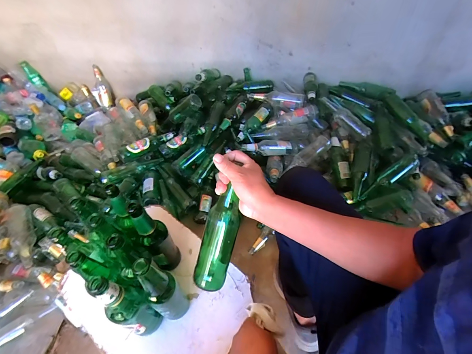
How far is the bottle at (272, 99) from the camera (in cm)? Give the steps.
Opposite edges: (247, 95), (304, 102)
Physical size ≈ 27.9 cm
Size in pixels = √((304 − 247)² + (102 − 95)²) = 57 px
Focal length ≈ 250 px
Depth = focal length × physical size ÷ size in pixels = 250 × 27.9 ÷ 57 = 122.4 cm
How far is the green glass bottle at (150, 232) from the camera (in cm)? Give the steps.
Opposite edges: (133, 201), (171, 270)
Physical size ≈ 18.0 cm
Size in pixels = √((171 − 133)² + (270 − 201)²) = 79 px
Depth = focal length × physical size ÷ size in pixels = 250 × 18.0 ÷ 79 = 57.0 cm
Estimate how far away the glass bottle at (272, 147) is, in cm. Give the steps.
Opposite edges: (240, 148), (298, 148)
Physical size ≈ 25.6 cm
Size in pixels = 298 − 240 = 58 px
Depth = focal length × physical size ÷ size in pixels = 250 × 25.6 ÷ 58 = 110.3 cm
